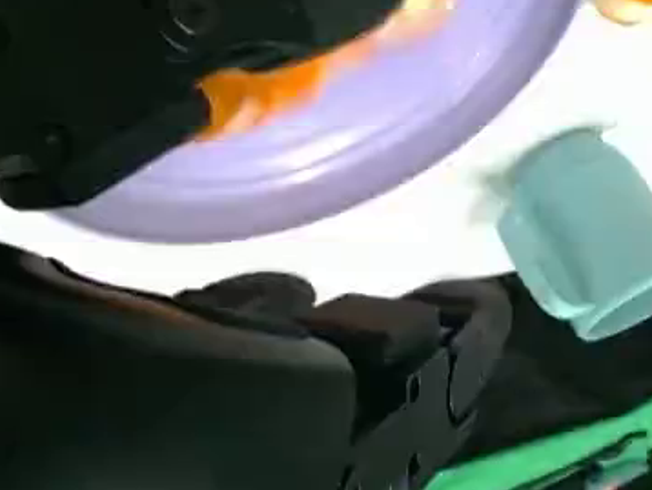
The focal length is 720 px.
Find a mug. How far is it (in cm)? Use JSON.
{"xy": [598, 248], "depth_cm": 35.4}
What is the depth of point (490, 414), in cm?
78.0
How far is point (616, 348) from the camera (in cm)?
82.7
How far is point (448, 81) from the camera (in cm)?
28.4
